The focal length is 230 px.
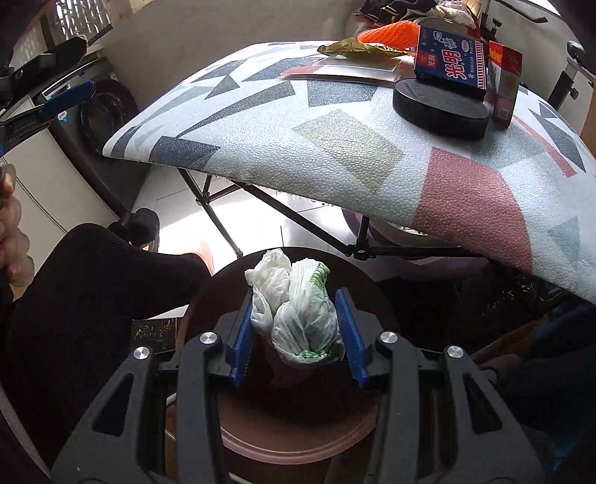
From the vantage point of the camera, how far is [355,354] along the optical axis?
0.257 feet

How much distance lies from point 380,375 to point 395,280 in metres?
0.555

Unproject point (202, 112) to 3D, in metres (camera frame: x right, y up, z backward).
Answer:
(-0.117, 0.155, -0.234)

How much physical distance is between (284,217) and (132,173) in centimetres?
99.9

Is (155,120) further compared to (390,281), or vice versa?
(390,281)

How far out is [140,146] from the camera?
0.232m

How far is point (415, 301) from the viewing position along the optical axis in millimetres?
524

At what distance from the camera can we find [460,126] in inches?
4.89

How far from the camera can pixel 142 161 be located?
222mm

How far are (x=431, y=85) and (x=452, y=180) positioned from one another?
0.420 feet

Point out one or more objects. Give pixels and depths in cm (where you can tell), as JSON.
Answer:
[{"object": "bin", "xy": [290, 443]}, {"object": "wadded white-and-green plastic bag", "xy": [301, 320], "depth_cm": 9.8}, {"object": "washing machine", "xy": [100, 111]}]

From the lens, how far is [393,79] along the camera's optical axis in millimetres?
198

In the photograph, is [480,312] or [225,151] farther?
[480,312]

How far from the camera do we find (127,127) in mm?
314

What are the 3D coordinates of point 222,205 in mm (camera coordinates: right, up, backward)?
(-296, 130, -858)

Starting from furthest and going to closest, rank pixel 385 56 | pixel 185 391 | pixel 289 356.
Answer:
pixel 385 56 > pixel 289 356 > pixel 185 391

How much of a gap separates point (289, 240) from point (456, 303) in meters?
0.535

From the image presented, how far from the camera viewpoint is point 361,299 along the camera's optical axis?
9.81 inches
